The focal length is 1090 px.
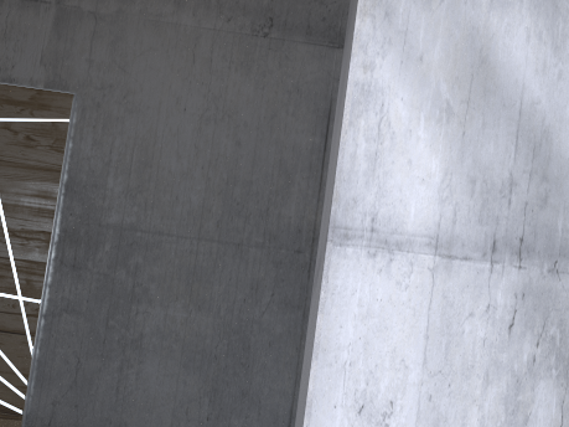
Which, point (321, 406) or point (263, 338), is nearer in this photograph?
point (321, 406)

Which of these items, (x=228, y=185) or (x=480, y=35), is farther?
(x=228, y=185)

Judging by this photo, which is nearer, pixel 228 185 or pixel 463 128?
pixel 463 128

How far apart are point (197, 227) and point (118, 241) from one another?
0.35 m

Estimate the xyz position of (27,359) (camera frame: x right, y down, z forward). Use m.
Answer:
(-1.09, 0.62, 4.62)

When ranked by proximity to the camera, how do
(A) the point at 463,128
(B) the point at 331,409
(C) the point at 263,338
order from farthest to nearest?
(C) the point at 263,338, (A) the point at 463,128, (B) the point at 331,409

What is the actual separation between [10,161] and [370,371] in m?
3.79

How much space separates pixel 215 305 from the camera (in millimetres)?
4719

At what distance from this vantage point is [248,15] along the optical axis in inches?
198

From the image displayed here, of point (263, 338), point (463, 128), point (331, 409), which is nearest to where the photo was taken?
point (331, 409)

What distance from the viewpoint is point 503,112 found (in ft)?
4.45

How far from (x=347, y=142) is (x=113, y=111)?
368cm

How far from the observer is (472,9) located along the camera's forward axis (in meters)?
1.39

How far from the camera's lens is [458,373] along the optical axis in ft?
4.20

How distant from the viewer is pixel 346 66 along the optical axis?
60.7 inches

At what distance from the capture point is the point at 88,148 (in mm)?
4867

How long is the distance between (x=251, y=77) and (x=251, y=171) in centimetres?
43

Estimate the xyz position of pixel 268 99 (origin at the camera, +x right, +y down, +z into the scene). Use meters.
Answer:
(-0.07, -0.49, 4.94)

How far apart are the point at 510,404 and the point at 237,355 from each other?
11.3 feet

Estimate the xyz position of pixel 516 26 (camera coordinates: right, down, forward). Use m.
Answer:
(0.29, -0.23, 1.38)

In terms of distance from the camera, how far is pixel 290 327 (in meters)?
4.70

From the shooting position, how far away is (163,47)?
4.98m

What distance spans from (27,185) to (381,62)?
3.64m
